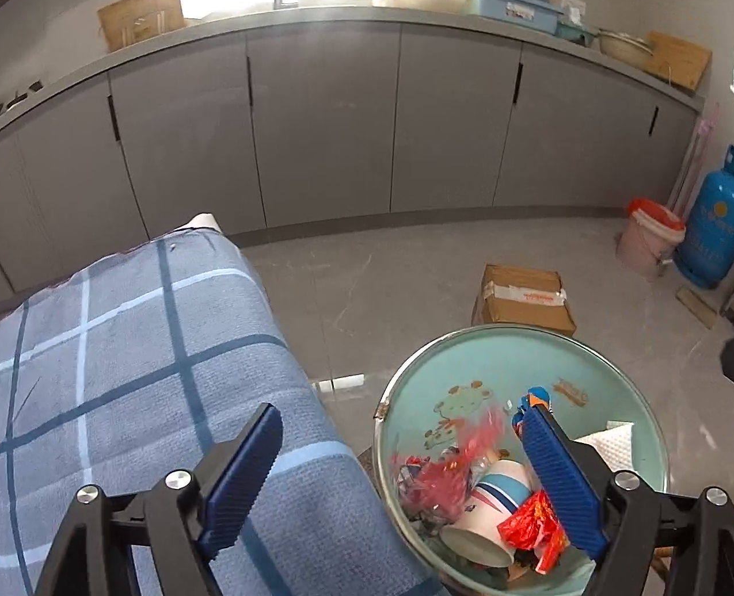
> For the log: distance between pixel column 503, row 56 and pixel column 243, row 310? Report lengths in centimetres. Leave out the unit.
110.2
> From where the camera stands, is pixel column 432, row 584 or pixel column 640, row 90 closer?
pixel column 432, row 584
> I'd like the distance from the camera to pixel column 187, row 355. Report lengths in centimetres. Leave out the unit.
25.1
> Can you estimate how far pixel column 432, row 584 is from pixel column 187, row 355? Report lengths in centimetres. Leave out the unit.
23.2
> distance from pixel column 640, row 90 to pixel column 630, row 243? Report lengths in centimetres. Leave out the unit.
69.4
